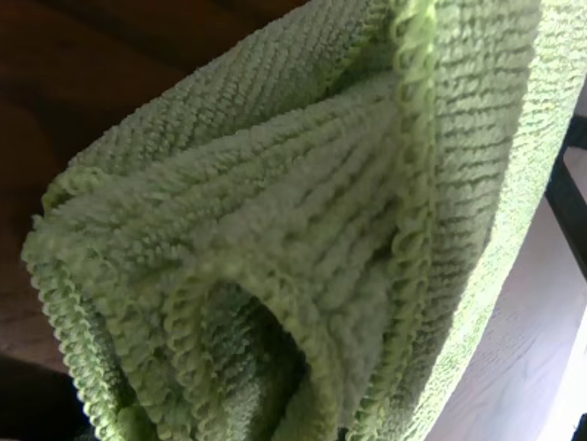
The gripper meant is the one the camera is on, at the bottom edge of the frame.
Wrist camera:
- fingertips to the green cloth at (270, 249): 0.057 meters
